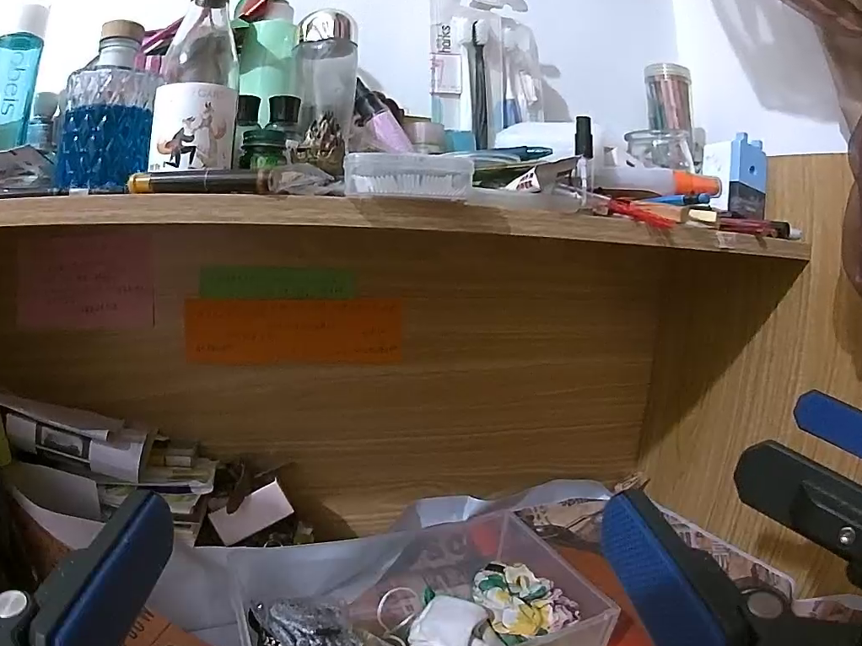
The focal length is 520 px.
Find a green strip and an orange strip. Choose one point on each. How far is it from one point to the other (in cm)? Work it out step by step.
Green strip: pixel (221, 283), depth ≈ 44.9 cm
Orange strip: pixel (226, 332), depth ≈ 46.0 cm
Difference in the image plane ≈ 4.4 cm
Depth difference = 46.0 - 44.9 = 1.1 cm
Distance = √(difference in the image plane² + depth difference²) = √(4.4² + 1.1²) = 4.5 cm
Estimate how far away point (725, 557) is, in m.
0.423
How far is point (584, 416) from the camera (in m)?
0.567
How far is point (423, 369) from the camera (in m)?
0.511
